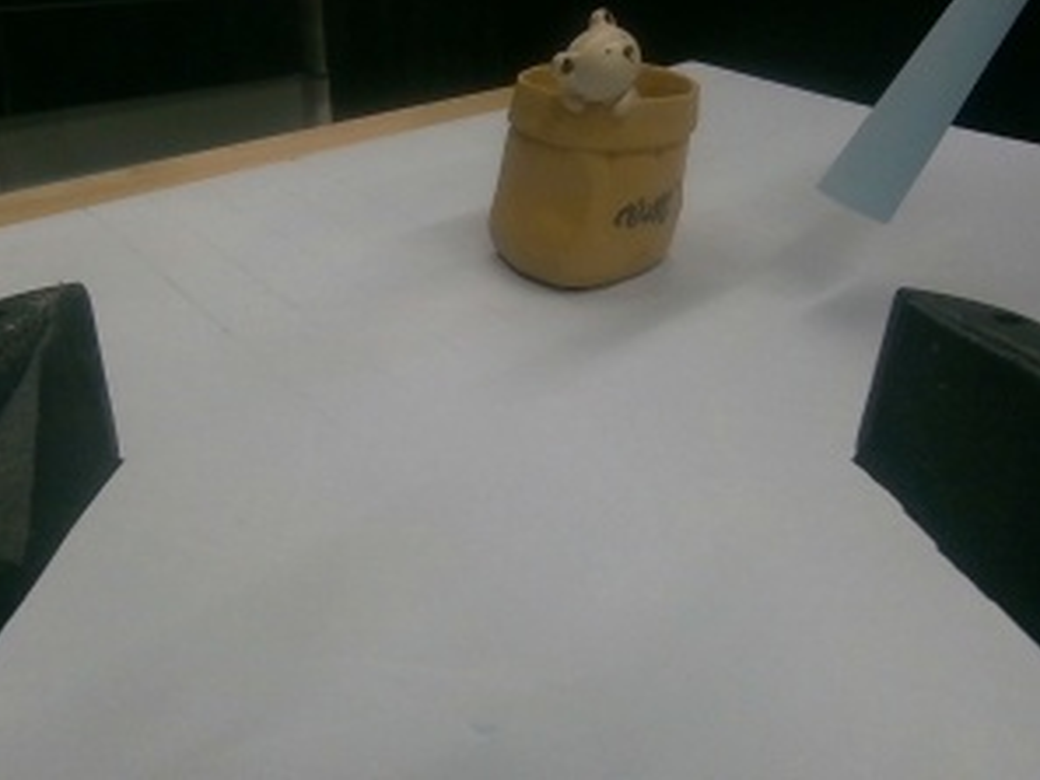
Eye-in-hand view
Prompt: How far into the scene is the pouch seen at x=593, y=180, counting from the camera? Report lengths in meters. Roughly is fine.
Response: 0.29 meters.

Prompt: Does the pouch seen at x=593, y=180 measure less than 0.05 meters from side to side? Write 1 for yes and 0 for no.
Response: 0

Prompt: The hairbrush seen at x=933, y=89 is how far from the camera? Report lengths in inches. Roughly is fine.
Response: 11 inches.

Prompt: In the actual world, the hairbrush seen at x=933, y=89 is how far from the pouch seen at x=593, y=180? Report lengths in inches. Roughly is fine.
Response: 5 inches.

